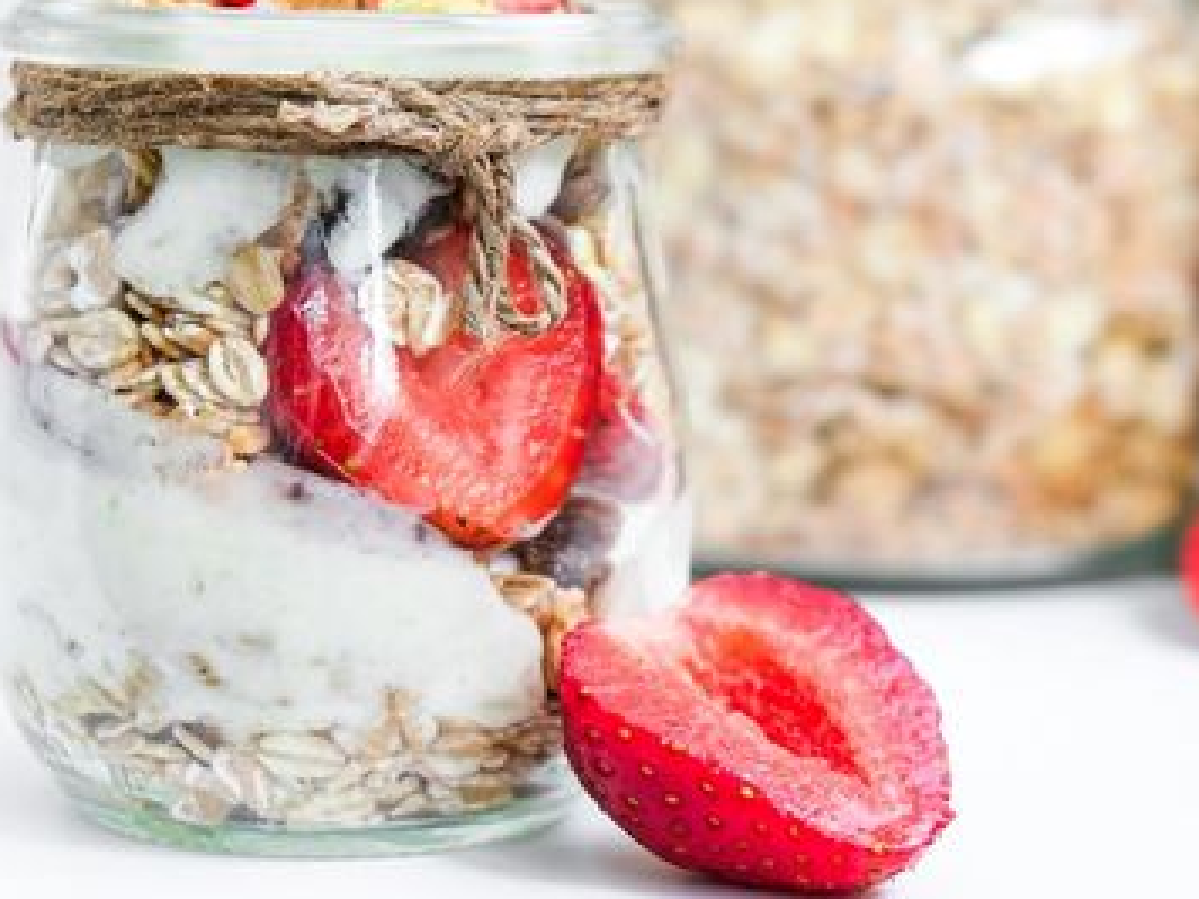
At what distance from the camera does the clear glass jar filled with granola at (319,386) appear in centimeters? around 48.1 cm
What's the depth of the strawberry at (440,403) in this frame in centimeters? around 48.7 cm
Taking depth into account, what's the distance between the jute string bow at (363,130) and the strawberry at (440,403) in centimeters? around 2.9 cm
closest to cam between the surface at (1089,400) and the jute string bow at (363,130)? the jute string bow at (363,130)
